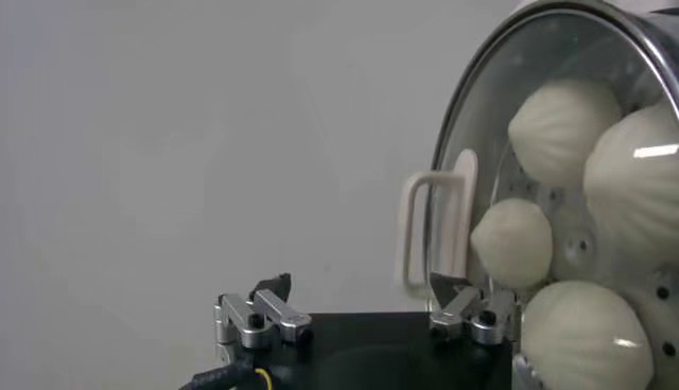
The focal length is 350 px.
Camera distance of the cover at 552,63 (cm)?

24.7 cm

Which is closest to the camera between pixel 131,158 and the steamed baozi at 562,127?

the steamed baozi at 562,127

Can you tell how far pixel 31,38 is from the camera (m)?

0.515 m

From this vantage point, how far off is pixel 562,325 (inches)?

8.6 in

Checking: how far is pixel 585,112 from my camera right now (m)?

0.220 m

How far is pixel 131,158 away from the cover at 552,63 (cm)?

54.1 cm

